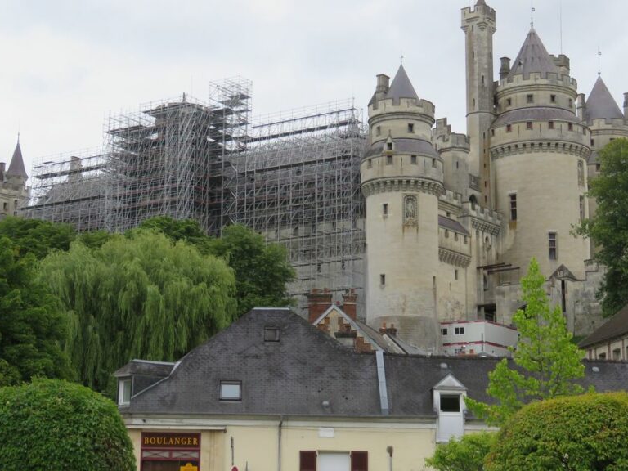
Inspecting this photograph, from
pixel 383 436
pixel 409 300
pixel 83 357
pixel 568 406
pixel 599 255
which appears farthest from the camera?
pixel 409 300

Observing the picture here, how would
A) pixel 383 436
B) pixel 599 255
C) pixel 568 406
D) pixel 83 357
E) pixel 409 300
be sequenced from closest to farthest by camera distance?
pixel 568 406 < pixel 383 436 < pixel 83 357 < pixel 599 255 < pixel 409 300

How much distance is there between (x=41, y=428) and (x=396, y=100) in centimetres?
5841

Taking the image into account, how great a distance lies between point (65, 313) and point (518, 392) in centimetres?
1978

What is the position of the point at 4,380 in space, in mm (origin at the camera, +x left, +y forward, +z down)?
(8739, 35330, 4098)

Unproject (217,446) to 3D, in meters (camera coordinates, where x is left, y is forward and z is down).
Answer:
(2.67, 34.77, 5.87)

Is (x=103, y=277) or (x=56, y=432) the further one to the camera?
(x=103, y=277)

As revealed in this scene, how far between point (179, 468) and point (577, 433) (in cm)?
1728

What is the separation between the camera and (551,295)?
79.8 metres

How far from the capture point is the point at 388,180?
7602 centimetres

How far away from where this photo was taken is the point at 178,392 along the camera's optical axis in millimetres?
35886

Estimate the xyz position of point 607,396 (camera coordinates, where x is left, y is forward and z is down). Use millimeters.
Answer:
(-4599, 19681, 2534)

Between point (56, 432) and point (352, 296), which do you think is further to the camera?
point (352, 296)

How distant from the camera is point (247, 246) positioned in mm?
69981

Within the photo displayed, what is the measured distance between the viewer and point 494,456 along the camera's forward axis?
20.8 meters

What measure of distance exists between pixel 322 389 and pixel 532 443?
1689 cm

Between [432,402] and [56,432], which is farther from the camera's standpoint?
[432,402]

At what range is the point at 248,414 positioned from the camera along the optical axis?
35.1 meters

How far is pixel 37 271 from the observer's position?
155ft

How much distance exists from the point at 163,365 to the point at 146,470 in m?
4.02

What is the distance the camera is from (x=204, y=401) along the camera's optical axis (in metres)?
35.7

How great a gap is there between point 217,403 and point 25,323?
6465mm

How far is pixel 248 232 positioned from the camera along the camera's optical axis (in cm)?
7192
